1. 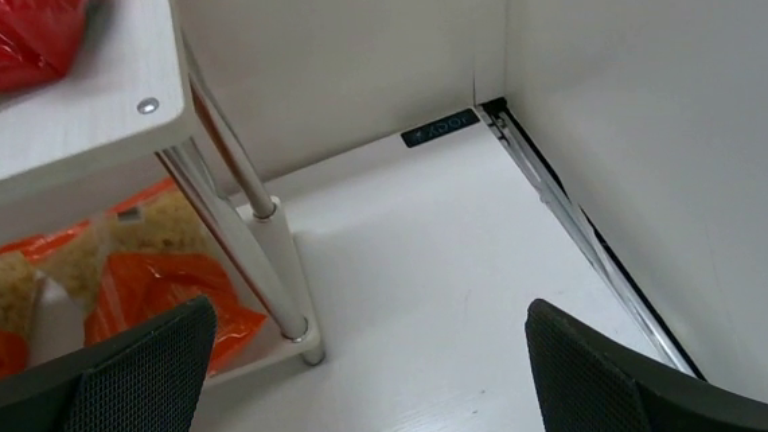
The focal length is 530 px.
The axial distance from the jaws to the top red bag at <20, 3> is 19.6cm.
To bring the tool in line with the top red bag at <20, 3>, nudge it left.
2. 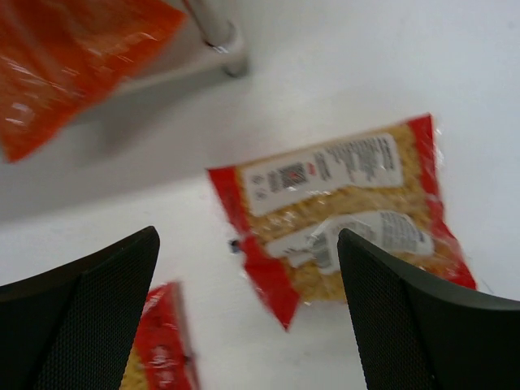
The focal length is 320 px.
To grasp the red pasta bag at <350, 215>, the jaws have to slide right.
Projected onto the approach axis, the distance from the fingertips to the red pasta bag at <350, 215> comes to 6.8cm.
